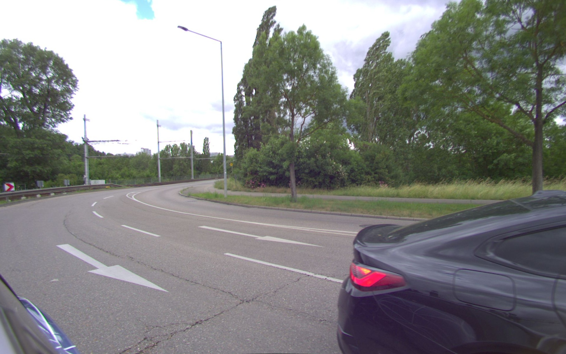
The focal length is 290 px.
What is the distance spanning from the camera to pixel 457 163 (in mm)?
39330

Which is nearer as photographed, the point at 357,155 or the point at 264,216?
the point at 264,216

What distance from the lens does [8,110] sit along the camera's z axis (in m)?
48.6

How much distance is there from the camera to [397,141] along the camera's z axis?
126 feet

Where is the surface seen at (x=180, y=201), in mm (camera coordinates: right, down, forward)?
(-7187, 1841, 21549)

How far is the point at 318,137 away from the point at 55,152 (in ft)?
157

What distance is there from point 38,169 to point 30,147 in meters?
3.56

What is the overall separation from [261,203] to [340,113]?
21.9ft

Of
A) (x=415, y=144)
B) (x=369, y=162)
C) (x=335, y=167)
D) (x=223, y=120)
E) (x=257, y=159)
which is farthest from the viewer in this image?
(x=415, y=144)

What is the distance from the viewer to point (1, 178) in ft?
157

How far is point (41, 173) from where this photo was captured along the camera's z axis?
49984mm

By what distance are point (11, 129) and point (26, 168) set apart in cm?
663

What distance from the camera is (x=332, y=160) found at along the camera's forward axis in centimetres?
2485

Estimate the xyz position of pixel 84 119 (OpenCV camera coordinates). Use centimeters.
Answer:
(-3027, -848, 4583)

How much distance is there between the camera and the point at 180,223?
35.7 ft

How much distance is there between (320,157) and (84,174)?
4843 centimetres

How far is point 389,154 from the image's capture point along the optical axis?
26.6m

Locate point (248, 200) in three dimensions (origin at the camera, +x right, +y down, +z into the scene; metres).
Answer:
(-1.96, 1.54, 18.90)

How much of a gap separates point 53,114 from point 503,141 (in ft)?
235

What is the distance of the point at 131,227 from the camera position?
1005 cm

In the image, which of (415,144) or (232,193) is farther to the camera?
(415,144)

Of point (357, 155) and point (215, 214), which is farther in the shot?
point (357, 155)

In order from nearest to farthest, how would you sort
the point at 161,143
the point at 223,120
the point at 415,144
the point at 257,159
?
the point at 223,120, the point at 257,159, the point at 415,144, the point at 161,143
